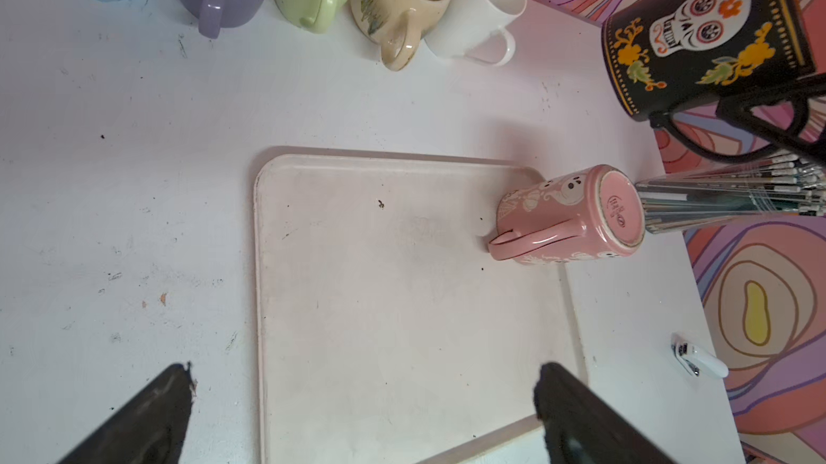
1. If you counted objects on each side of the photo's vertical midline, which side's count, left or right, would include the black mug near column 708, row 41?
right
2. Would tapping the pink mug near column 574, row 217 from the right move it closer to the middle of the image?
yes
3. Is it true that the pink mug near column 574, row 217 is anywhere but the right half of the image?
no
4. Rotating the picture 90 degrees counterclockwise, which would sit farther left, the pink mug near column 574, row 217 or the white mug near column 489, row 16?
the white mug
